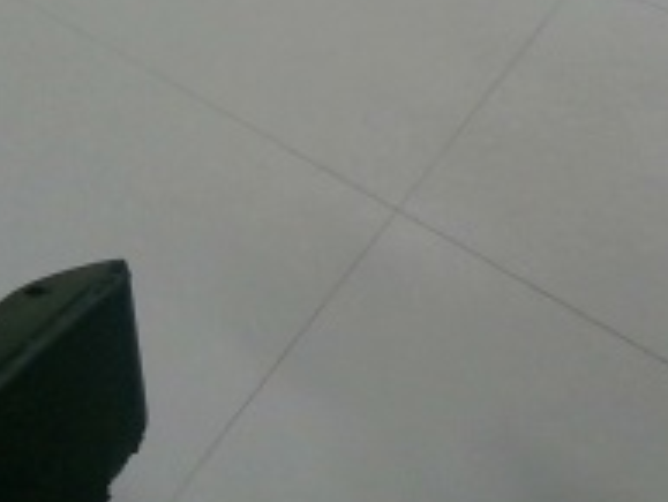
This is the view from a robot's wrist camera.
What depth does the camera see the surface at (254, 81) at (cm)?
23.0 cm.
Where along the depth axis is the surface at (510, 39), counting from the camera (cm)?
The camera is 21.3 cm from the surface at (510, 39).
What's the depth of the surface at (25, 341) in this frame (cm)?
7.8 cm.
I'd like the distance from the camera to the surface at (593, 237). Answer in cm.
Roughly 18.0 cm.
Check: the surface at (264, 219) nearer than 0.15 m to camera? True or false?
false
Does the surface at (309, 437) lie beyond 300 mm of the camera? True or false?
false
